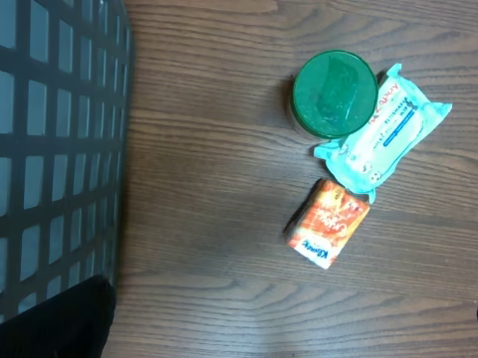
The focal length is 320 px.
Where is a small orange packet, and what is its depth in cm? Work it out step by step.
Pixel: (335, 212)
Edge pixels: (304, 256), (346, 192)
Size in pixels = √((346 − 304)² + (256 − 192)²) = 77 px
True size ≈ 7.3 cm
Distance = focal length × true size / size in pixels = 320 × 7.3 / 77 = 30.3 cm
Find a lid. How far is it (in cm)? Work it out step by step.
Pixel: (335, 97)
Edge pixels: (327, 138), (342, 51)
Size in pixels = √((342 − 327)² + (138 − 51)²) = 88 px
True size ≈ 6.5 cm
Distance = focal length × true size / size in pixels = 320 × 6.5 / 88 = 23.6 cm
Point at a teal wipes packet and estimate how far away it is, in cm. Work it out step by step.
Pixel: (360, 155)
Edge pixels: (338, 181), (418, 88)
Size in pixels = √((418 − 338)² + (181 − 88)²) = 123 px
True size ≈ 11.8 cm
Distance = focal length × true size / size in pixels = 320 × 11.8 / 123 = 30.7 cm
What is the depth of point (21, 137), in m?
0.153
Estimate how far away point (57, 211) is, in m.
0.192
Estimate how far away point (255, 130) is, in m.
0.326
